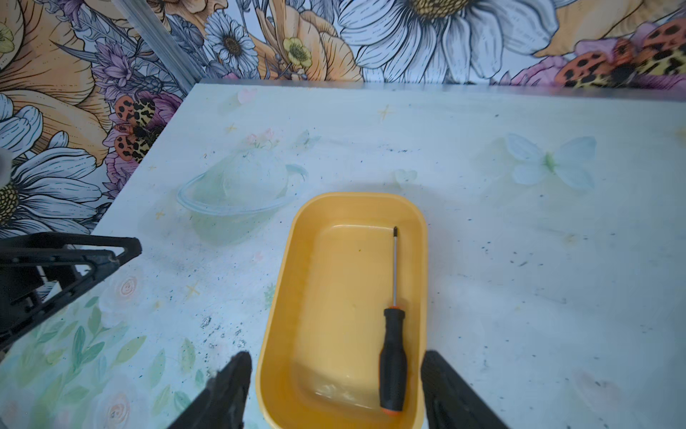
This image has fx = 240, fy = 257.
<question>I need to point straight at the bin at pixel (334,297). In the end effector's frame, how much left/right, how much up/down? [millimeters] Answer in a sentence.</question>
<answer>Aligning the claw with the bin at pixel (334,297) in the tool frame takes 1mm to the left and 139mm down.</answer>
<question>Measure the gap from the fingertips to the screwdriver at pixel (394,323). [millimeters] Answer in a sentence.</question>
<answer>Measured at the fingertips, my distance to the screwdriver at pixel (394,323) is 196mm.</answer>
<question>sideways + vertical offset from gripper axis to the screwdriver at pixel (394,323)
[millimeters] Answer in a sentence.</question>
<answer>To line the gripper up with the screwdriver at pixel (394,323) in its own frame, it should move 67mm to the right and 128mm down.</answer>
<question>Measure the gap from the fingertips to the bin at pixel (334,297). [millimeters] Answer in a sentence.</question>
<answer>Measured at the fingertips, my distance to the bin at pixel (334,297) is 229mm.</answer>
